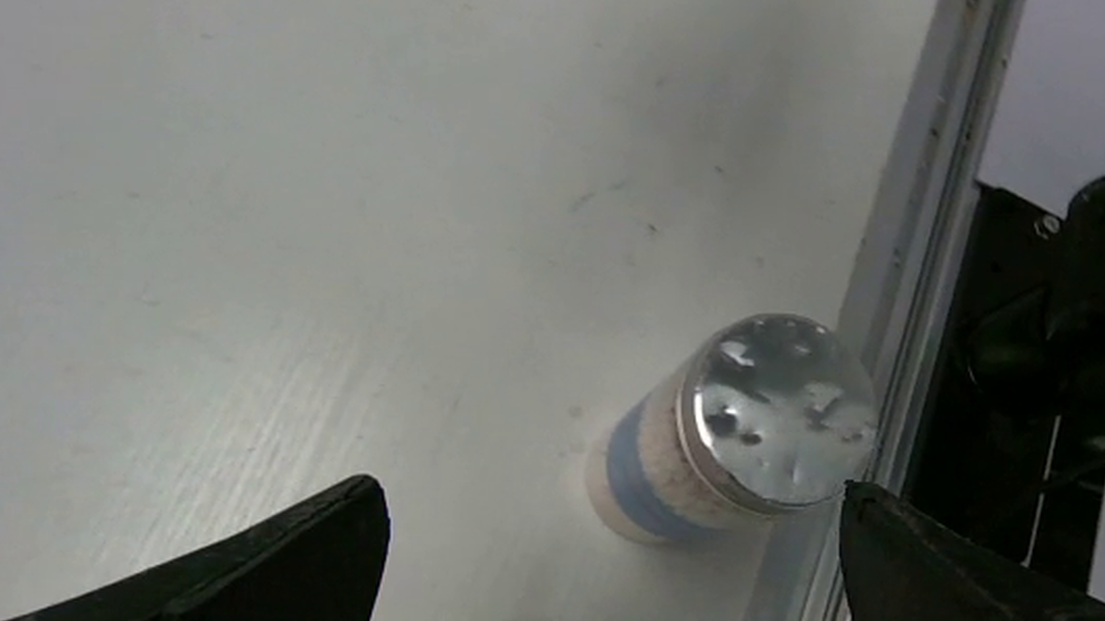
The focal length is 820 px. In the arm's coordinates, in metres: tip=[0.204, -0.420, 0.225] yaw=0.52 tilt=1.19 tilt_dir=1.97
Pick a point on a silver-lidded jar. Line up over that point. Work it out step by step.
Silver-lidded jar: at (752, 435)
Going straight down, the gripper lands at: (492, 579)
Error right in the picture ≈ 0.054 m
Error up in the picture ≈ 0.030 m
Picture right, in the arm's axes = (cos(yaw), sin(yaw)) = (cos(0.52), sin(0.52)) = (0.868, 0.497)
Picture up, in the arm's axes = (-sin(yaw), cos(yaw)) = (-0.497, 0.868)
Move = error right × picture right + error up × picture up = 0.054 × (0.868, 0.497) + 0.030 × (-0.497, 0.868) = (0.032, 0.053) m
New position = tip + move = (0.204, -0.420) + (0.032, 0.053) = (0.236, -0.367) m
Distance to move = √(0.032² + 0.053²) = 0.062 m
Lined up to begin with (within 0.02 m)? 0.062 ≥ 0.02, so no
